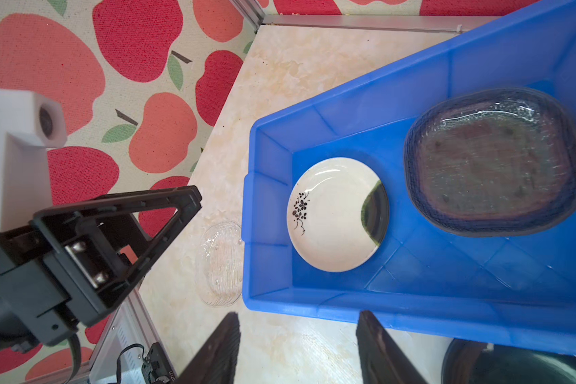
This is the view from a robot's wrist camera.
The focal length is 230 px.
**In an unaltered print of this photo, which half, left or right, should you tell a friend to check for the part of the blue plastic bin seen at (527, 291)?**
right

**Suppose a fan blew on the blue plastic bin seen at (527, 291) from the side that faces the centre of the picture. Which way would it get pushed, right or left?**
right

